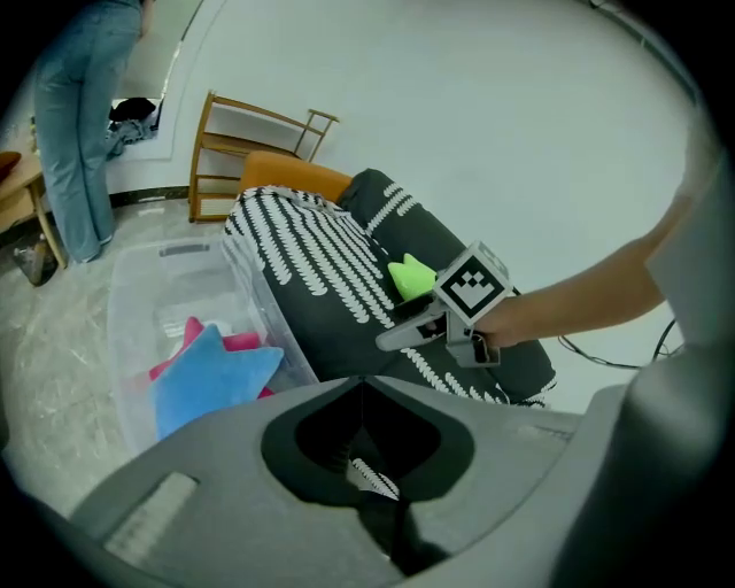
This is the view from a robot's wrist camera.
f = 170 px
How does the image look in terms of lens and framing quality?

Fisheye distortion with dark corners, slightly soft

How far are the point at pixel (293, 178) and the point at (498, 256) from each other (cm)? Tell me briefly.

Just about 97.7 cm.

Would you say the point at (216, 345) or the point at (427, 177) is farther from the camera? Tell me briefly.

the point at (427, 177)

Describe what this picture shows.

A wide-angle view of a room where someone holds a gripper with a patterned cube near a green object on a dark sofa with white patterns, beside a clear plastic bin holding blue and pink star-shaped items, while another person stands in the background.

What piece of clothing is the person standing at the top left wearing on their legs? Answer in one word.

Jeans

